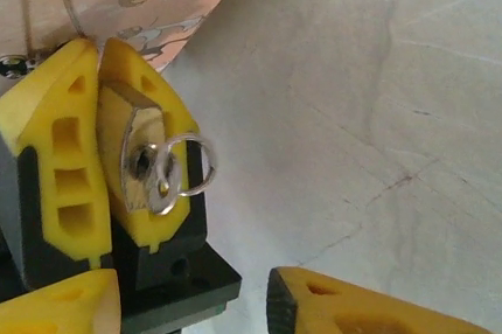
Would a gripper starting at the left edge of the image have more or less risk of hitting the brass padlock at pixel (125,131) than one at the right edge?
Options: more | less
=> more
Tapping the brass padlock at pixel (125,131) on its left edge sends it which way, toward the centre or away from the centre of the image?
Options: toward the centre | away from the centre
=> toward the centre
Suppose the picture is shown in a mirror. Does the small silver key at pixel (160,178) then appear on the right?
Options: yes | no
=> yes
